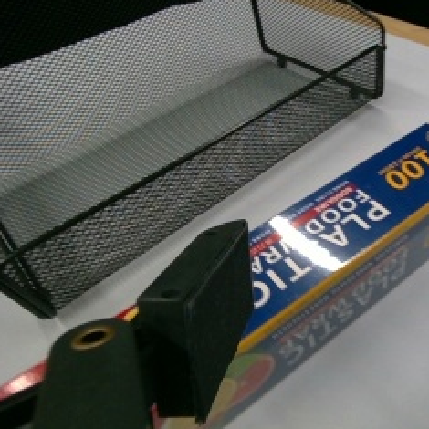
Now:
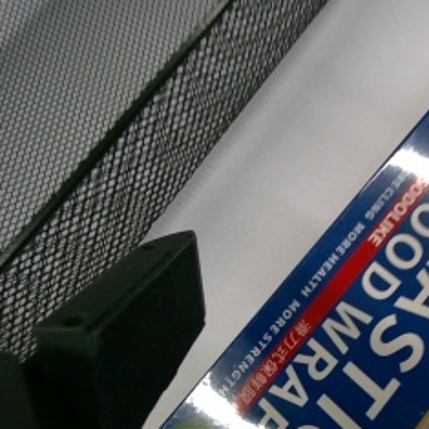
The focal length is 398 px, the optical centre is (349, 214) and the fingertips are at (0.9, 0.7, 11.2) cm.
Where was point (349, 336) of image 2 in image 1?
[291, 247]
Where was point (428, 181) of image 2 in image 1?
[350, 190]
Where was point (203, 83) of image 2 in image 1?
[245, 148]
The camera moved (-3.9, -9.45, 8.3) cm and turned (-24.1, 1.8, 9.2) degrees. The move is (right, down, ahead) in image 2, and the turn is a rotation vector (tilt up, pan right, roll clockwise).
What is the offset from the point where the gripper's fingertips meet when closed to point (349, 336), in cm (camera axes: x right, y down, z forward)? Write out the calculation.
Match in image 1: (291, 247)
Lens distortion: small
Without the rotation = (291, 247) rotated by (24.1, -1.8, -9.2) degrees = (267, 85)
Disparity in y = 85 - 336 = -251 px
Pixels from centre = 85 - 214 = -129 px
Depth = (focal length · move down - pixels from centre · move ahead) / disparity = (398 · (-9.45) - (-129) · 8.3) / (-251) = (-3761.1 - (-1070.7)) / (-251) = -2690.4 / (-251) = 10.7 cm
Right of the camera = (x - centre x) · depth / focal length = (349 - 349) · 10.7 / 398 = 0.0 cm
Down from the camera = (y - centre y) · depth / focal length = (336 - 214) · 10.7 / 398 = 3.3 cm
Offset = (right, down, depth) - fingertips = (0.0, 3.3, 10.7) - (0.9, 0.7, 11.2) = (-0.9, 2.6, -0.5) cm
Would the fingertips close on that exact spot? no
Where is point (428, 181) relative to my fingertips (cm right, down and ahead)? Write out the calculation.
Match in image 1: (350, 190)
Lens distortion: small
Without the rotation = (350, 190) rotated by (24.1, -1.8, -9.2) degrees = (318, 8)
Disparity in y = 8 - 181 = -173 px
Pixels from centre = 8 - 214 = -206 px
Depth = (focal length · move down - pixels from centre · move ahead) / disparity = (398 · (-9.45) - (-206) · 8.3) / (-173) = (-3761.1 - (-1709.8)) / (-173) = -2051.3 / (-173) = 11.9 cm
Right of the camera = (x - centre x) · depth / focal length = (428 - 349) · 11.9 / 398 = 2.4 cm
Down from the camera = (y - centre y) · depth / focal length = (181 - 214) · 11.9 / 398 = -1.0 cm
Offset = (right, down, depth) - fingertips = (2.4, -1.0, 11.9) - (0.9, 0.7, 11.2) = (1.5, -1.7, 0.7) cm
Would the fingertips close on that exact spot? maybe
